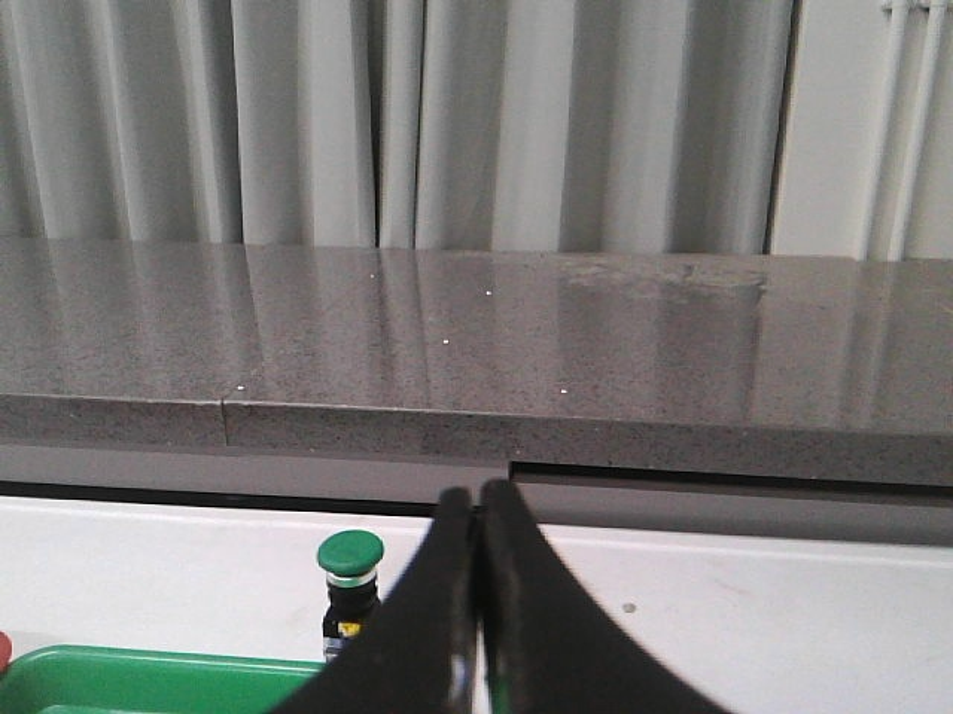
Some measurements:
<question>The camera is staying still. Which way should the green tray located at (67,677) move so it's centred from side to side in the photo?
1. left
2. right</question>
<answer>2. right</answer>
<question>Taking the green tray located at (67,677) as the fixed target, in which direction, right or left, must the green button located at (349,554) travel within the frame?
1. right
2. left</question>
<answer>2. left</answer>
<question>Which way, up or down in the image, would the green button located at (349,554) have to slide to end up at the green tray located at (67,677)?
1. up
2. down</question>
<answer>2. down</answer>
